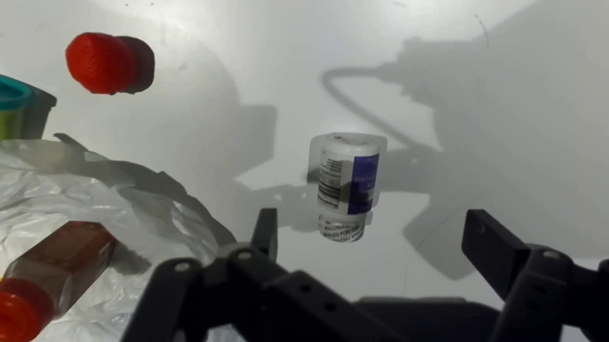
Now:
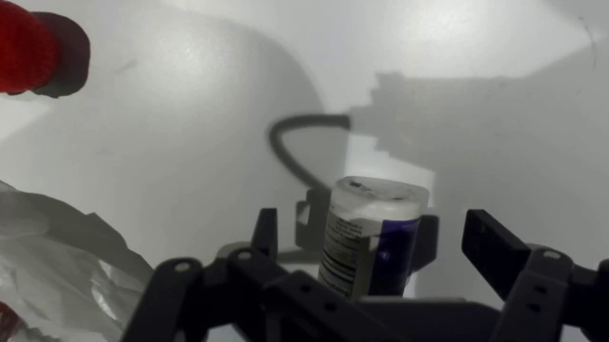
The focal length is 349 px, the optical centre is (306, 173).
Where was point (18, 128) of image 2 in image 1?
[107, 116]
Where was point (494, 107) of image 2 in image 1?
[427, 78]
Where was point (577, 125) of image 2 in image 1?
[483, 85]
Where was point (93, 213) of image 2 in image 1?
[162, 172]
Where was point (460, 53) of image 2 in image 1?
[402, 43]
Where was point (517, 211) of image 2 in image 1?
[449, 147]
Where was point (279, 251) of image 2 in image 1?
[292, 187]
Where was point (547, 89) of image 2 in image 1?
[461, 63]
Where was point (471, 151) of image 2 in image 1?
[415, 108]
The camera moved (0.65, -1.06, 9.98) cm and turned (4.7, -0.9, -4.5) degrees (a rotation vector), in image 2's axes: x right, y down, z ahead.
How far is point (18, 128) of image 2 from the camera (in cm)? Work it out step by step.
In image 1: (107, 116)
Lens distortion: small
Corrected for the turn = (107, 116) rotated by (-4.7, 0.9, 4.5) degrees = (120, 131)
Shift in x = 120 - 18 = 102 px
Pixels from centre = 120 - 306 = -186 px
Depth = (focal length · move right - pixels from centre · move ahead) / shift = (349 · 0.65 - (-186) · 9.98) / 102 = (226.85 - (-1856.28)) / 102 = 2083.13 / 102 = 20.4 cm
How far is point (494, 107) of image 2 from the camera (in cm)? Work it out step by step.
In image 1: (427, 78)
Lens distortion: small
Corrected for the turn = (427, 78) rotated by (-4.7, 0.9, 4.5) degrees = (437, 117)
Shift in x = 437 - 494 = -57 px
Pixels from centre = 437 - 306 = 131 px
Depth = (focal length · move right - pixels from centre · move ahead) / shift = (349 · 0.65 - 131 · 9.98) / (-57) = (226.85 - 1307.38) / (-57) = -1080.53 / (-57) = 19.0 cm
